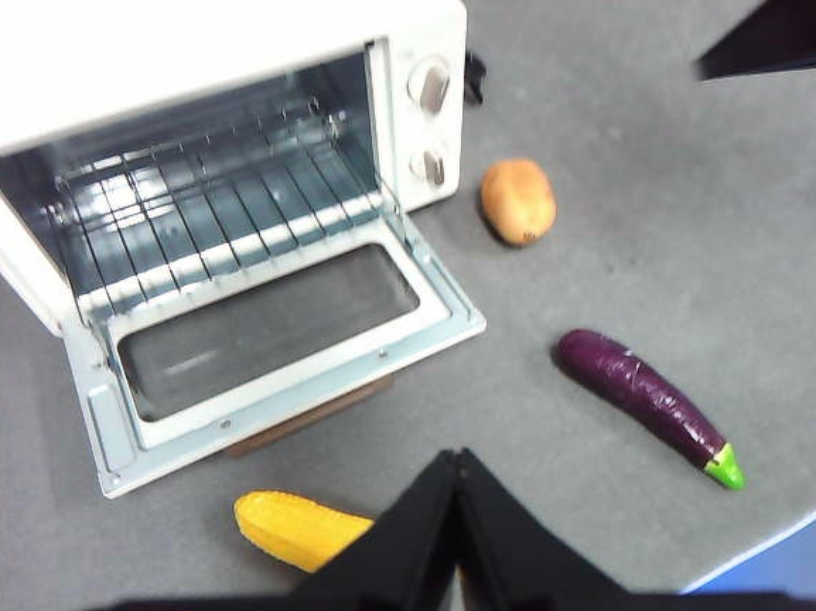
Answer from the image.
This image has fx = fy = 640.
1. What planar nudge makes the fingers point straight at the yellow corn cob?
0.099 meters to the left and 0.190 meters down
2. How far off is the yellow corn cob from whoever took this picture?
0.418 meters
